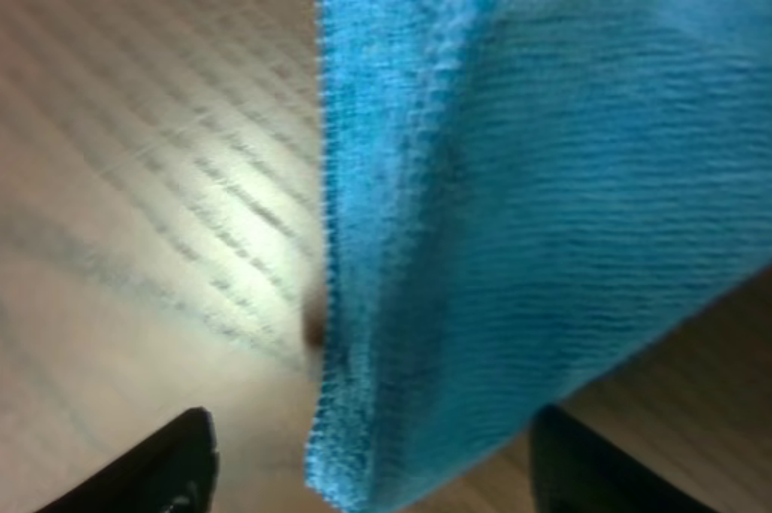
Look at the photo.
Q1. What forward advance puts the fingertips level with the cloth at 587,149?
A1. about 0.9 centimetres

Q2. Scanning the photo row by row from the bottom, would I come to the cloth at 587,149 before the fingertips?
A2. no

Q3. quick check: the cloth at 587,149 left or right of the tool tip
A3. right

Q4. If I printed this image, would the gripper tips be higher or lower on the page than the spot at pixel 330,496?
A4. higher

